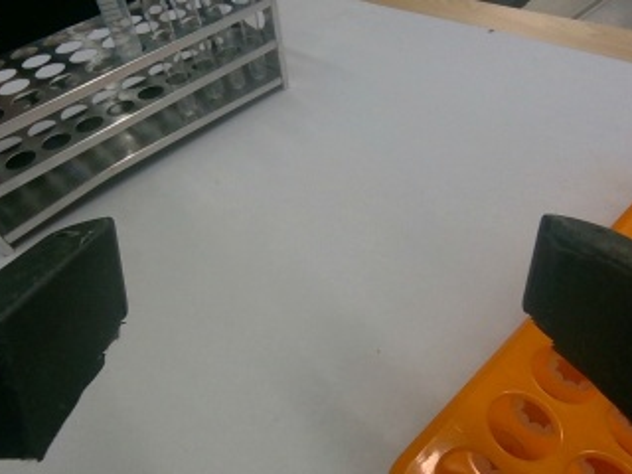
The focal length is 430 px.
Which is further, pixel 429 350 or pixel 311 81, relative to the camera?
pixel 311 81

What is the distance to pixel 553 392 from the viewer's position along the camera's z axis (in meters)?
0.130

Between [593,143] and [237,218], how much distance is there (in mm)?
225

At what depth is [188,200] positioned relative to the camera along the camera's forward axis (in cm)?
27.5

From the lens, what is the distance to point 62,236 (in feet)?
0.254

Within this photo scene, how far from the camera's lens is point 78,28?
0.298 m

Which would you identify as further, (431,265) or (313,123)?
(313,123)

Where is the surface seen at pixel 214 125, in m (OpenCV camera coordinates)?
(-0.079, -0.087, 0.330)

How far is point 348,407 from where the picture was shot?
0.582ft

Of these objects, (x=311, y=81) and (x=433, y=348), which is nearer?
(x=433, y=348)

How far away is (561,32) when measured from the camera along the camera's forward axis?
414mm

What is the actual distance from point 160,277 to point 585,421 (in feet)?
0.647

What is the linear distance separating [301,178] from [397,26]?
230mm

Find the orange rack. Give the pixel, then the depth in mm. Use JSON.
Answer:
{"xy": [567, 394], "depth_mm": 130}

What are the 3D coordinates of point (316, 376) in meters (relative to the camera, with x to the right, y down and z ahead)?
(0.000, 0.061, 0.188)

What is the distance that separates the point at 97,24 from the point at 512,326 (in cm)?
32.9

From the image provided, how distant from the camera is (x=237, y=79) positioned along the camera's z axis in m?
0.325

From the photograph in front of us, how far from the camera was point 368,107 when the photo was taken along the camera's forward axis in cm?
32.5
